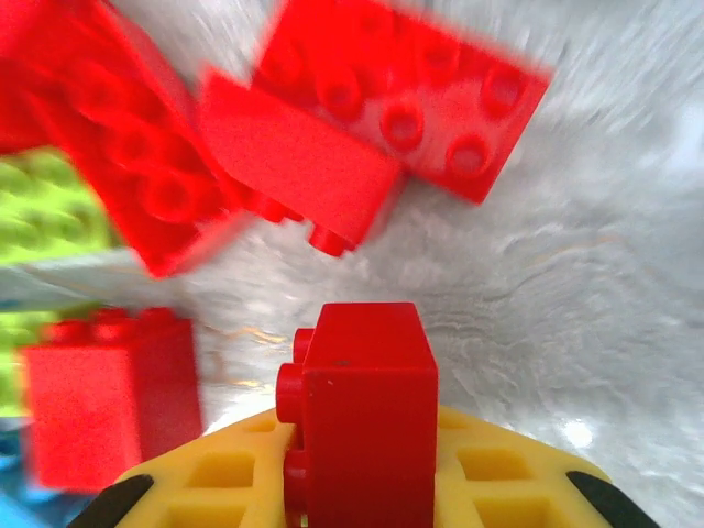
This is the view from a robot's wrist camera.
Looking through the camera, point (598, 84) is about 10.6 centimeters away.
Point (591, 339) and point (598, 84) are 6.5 centimeters apart.
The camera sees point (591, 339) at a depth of 11.2 centimeters.
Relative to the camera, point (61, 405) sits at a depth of 10.8 centimeters.
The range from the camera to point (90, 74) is 10.7 centimeters.
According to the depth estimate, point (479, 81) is 9.2 centimeters from the camera.
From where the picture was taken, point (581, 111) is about 10.7 centimeters away.
